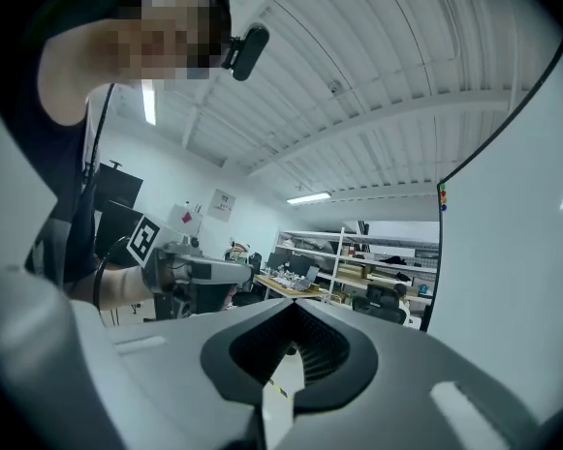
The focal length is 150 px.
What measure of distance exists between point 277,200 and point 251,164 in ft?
4.034

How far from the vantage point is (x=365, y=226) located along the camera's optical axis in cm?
494.1

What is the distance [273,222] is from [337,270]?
202.1 cm

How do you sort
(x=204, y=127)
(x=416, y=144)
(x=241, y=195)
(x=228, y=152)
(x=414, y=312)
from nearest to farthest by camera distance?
1. (x=416, y=144)
2. (x=414, y=312)
3. (x=204, y=127)
4. (x=228, y=152)
5. (x=241, y=195)

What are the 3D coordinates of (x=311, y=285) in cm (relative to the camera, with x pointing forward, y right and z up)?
(222.6, 47.6, -99.2)

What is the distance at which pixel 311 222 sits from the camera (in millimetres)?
4212

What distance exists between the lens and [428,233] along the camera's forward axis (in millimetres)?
2977

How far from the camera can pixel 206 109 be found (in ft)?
5.456

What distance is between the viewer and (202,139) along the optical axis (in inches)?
98.08

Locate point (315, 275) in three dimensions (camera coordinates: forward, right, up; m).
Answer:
(2.065, 0.497, -0.752)

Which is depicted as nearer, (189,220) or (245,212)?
(189,220)

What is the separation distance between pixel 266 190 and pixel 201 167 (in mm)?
1587

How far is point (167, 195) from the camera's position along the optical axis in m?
2.343

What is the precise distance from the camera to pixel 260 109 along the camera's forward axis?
5.313ft

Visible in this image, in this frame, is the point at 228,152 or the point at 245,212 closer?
the point at 228,152

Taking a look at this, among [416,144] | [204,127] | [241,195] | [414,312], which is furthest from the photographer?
[241,195]

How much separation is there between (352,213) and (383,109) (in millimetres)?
2384

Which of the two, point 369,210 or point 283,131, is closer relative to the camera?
point 283,131

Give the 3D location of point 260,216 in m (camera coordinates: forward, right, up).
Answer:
(3.483, -0.509, 0.208)

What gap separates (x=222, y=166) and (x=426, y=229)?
5575mm

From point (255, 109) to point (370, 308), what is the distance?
8.422ft

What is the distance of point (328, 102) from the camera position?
4.154 feet

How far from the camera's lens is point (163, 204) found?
90.44 inches
